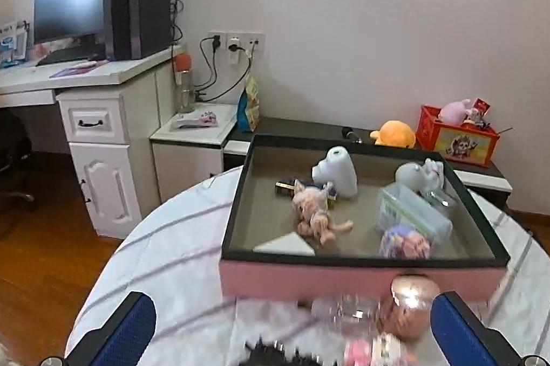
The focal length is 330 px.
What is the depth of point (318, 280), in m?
0.276
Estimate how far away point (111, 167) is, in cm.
109.4
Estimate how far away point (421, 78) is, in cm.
131.8
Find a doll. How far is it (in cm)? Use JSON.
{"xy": [308, 202], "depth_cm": 34.5}
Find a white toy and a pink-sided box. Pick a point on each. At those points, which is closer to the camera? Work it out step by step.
White toy: at (338, 171), depth ≈ 41.6 cm
Pink-sided box: at (470, 263), depth ≈ 27.0 cm
Depths: 27.0 < 41.6
Closer to the camera: pink-sided box
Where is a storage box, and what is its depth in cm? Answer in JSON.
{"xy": [464, 144], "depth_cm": 123.1}
